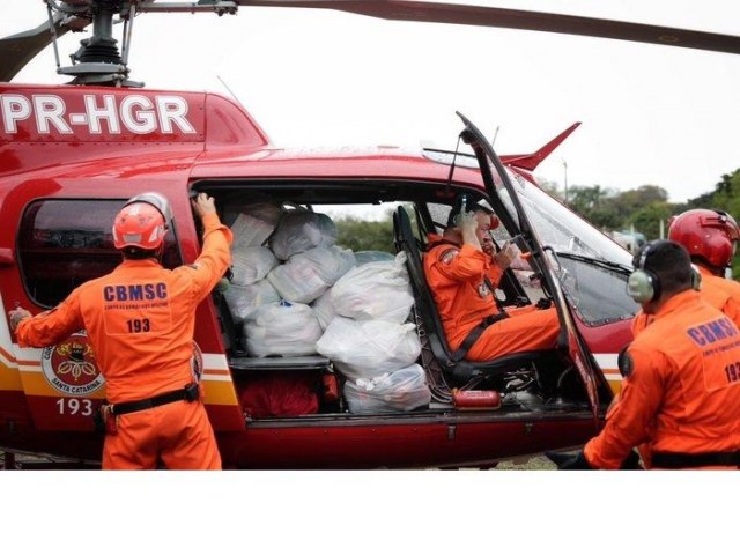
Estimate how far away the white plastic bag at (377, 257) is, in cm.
632.0
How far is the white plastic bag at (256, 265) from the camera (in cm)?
591.4
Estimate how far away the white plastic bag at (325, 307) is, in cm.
592.6
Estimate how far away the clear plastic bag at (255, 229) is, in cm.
599.6
